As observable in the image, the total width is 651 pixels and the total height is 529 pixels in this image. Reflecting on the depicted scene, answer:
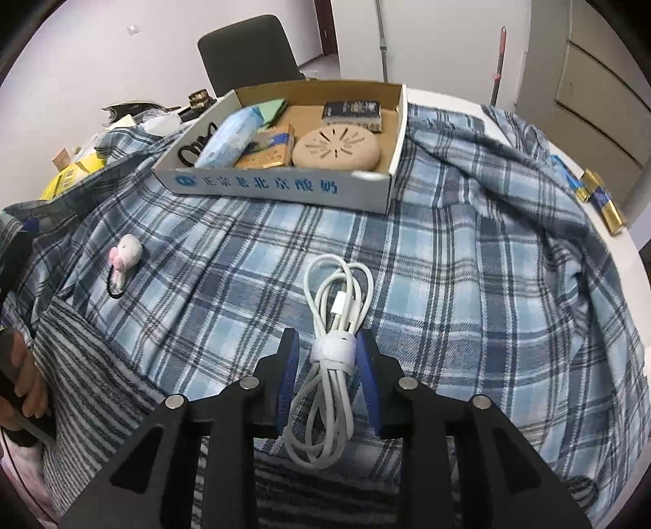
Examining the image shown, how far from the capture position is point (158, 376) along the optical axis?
5.42 inches

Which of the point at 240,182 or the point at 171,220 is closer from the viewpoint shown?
the point at 240,182

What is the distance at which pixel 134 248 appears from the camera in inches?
7.01

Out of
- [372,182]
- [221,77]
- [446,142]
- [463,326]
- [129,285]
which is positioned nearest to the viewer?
[463,326]

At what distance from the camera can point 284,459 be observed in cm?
10.1

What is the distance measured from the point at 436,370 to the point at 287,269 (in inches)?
4.54

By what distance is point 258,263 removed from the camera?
0.175 metres

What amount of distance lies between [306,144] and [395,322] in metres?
0.174

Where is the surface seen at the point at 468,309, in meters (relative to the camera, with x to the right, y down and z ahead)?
(0.086, 0.023, 0.130)

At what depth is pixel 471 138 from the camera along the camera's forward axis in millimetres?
203

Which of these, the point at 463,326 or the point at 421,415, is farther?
the point at 463,326

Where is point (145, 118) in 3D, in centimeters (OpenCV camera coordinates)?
(-36.0, -30.7, 33.3)

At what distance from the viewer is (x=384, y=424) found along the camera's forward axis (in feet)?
0.210

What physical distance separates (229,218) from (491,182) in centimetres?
22.4

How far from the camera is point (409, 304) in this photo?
0.147 m

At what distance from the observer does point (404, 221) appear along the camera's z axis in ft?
0.584
